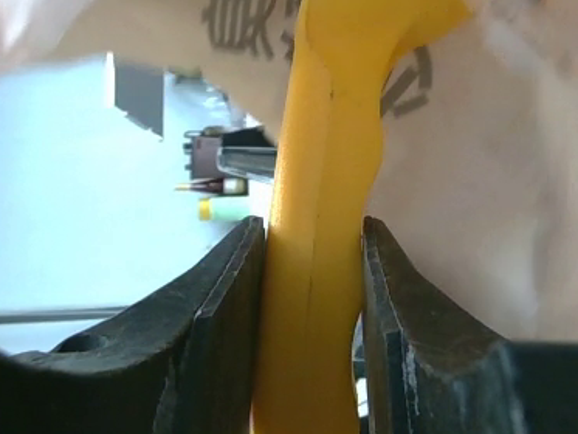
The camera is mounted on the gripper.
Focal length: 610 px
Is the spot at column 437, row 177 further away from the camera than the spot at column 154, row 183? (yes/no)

No.

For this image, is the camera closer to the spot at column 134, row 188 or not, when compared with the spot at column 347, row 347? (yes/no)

No.

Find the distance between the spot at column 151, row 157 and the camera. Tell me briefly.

It's roughly 9.5 ft from the lens.

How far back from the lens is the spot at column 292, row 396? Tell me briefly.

It's 0.4 ft away.

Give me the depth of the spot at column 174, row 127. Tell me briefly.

The depth is 9.8 ft.

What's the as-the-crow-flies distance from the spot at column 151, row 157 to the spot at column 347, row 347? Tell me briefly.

Best guess: 9.4 ft.

